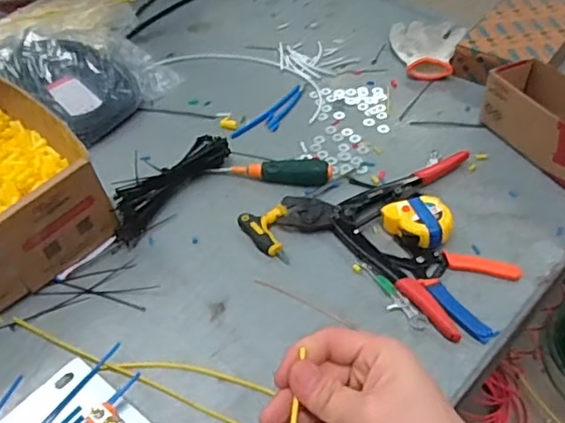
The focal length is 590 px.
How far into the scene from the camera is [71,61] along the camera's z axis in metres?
0.906

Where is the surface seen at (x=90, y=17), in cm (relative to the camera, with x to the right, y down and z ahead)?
(-33.8, -34.2, 106.2)

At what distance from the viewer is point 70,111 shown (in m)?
0.894

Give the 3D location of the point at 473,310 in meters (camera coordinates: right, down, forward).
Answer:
(0.206, 0.107, 0.620)

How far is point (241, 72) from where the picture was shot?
0.986m

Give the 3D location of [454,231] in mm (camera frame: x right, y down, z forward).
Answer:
(208, 24, 701)

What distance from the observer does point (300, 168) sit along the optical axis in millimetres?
775

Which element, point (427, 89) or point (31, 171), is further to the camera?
point (427, 89)

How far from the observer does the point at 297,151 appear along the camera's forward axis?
0.843 m

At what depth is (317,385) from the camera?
0.360 m

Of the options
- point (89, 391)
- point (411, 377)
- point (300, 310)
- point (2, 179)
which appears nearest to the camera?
point (411, 377)

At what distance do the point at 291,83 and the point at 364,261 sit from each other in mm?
400

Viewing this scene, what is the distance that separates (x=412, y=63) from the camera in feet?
3.117

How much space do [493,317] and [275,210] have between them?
287mm

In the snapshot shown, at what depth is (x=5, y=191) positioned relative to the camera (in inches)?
27.79

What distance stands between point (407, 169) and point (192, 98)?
366mm

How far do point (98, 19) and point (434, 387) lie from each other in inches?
36.90

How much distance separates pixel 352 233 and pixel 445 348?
0.581ft

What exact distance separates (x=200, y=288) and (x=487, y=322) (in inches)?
12.42

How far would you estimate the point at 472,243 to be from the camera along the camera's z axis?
0.694m

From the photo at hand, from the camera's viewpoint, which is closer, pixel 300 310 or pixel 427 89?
pixel 300 310

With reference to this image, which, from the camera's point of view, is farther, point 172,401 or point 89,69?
point 89,69

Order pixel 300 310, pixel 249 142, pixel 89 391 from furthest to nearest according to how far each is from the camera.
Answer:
pixel 249 142
pixel 300 310
pixel 89 391
